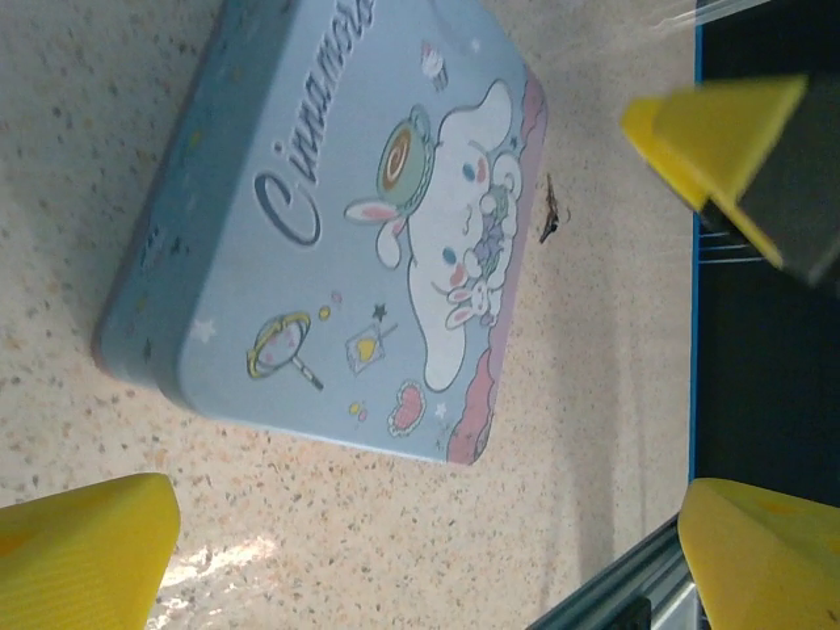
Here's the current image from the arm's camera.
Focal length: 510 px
gap fingertips the padlock at (551, 214)	33 cm
